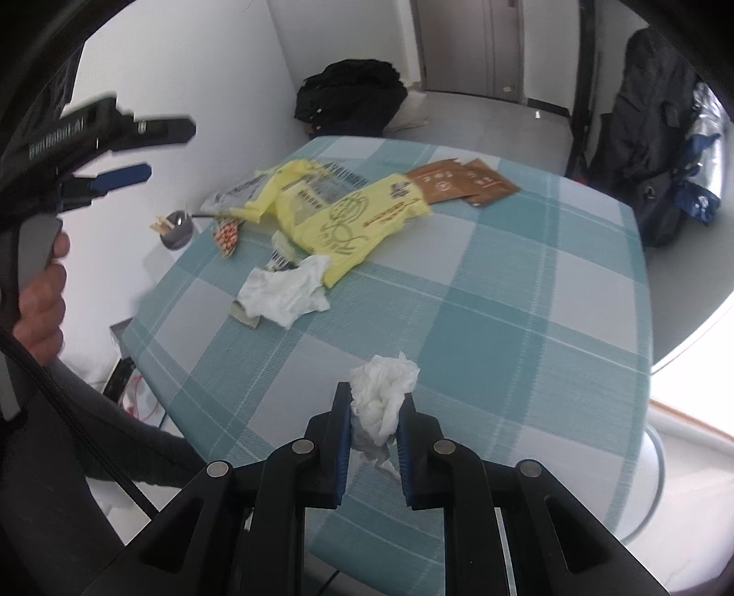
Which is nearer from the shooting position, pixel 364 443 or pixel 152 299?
pixel 364 443

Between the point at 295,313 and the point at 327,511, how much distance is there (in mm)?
126

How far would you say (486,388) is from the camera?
14.8cm

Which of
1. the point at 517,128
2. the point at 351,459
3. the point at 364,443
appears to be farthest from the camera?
the point at 517,128

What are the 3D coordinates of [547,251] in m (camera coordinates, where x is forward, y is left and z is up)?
(0.189, -0.137, 0.053)

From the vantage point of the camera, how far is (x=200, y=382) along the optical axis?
180mm

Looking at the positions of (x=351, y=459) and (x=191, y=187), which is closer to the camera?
(x=351, y=459)

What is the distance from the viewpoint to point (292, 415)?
0.159 m

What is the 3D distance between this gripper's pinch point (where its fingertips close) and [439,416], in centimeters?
4.1

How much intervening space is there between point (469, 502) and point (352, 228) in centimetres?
18.9

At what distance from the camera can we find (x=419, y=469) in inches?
2.78

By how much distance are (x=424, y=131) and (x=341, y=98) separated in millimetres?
624

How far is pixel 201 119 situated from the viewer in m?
0.655

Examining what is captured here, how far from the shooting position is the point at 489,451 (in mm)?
129

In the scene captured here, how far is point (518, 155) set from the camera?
104.6 centimetres

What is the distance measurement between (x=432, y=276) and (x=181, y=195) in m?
0.973

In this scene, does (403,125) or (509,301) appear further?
(403,125)

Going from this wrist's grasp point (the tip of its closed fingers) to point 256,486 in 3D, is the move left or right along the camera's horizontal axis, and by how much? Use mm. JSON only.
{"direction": "left", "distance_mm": 34}

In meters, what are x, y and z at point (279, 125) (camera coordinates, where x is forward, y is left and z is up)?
(0.956, 0.408, 0.832)

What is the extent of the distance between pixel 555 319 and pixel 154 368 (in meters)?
0.319

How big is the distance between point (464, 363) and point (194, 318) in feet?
0.719

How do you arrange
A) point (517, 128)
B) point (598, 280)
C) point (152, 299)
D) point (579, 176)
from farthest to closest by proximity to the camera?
point (517, 128) > point (579, 176) > point (152, 299) > point (598, 280)

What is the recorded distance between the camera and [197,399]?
17.3 centimetres

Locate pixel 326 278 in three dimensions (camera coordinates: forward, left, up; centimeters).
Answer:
(19.8, 3.4, 2.9)

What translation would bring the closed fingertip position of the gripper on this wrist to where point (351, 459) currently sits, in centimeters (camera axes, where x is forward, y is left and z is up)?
(1.1, 1.4, -4.0)

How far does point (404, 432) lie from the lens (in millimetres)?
86

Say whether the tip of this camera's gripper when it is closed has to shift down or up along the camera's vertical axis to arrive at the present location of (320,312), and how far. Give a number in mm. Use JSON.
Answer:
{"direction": "up", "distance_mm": 41}
